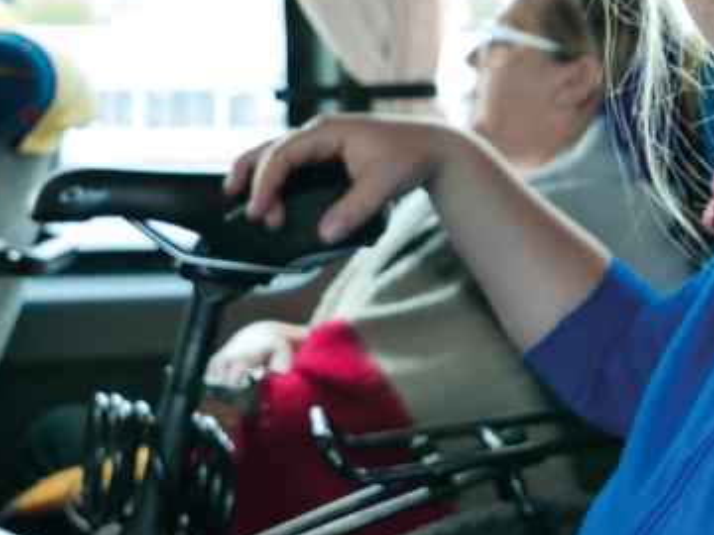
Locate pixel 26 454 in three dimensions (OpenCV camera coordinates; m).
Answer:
(-0.70, 0.40, 2.63)

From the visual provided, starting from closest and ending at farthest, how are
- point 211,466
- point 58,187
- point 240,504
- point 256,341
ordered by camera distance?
1. point 58,187
2. point 211,466
3. point 240,504
4. point 256,341

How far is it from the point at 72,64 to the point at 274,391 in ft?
2.32

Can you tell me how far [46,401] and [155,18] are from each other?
0.92 m

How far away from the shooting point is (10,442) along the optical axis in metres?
2.75

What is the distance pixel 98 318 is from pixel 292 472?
3.79 ft

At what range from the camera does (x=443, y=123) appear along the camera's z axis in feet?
3.91

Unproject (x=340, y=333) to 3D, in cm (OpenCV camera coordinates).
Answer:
(-3, 9, 178)

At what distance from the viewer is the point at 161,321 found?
2783mm

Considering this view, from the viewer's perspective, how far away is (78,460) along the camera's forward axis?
2.56m

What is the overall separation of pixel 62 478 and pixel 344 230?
1204 mm

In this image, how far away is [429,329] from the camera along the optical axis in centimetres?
175

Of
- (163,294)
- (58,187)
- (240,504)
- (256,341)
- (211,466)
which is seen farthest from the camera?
(163,294)

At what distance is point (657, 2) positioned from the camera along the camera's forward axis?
3.42 feet

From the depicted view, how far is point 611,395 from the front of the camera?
46.4 inches

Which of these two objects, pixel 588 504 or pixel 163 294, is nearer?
pixel 588 504

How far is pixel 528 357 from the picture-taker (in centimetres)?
121

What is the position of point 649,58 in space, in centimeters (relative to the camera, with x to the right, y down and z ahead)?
(26, -19, 109)

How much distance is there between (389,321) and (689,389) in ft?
2.85

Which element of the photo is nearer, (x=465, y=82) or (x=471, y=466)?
(x=471, y=466)

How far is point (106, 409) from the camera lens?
4.39 feet

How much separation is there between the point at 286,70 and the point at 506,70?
37.2 inches

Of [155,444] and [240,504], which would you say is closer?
[155,444]
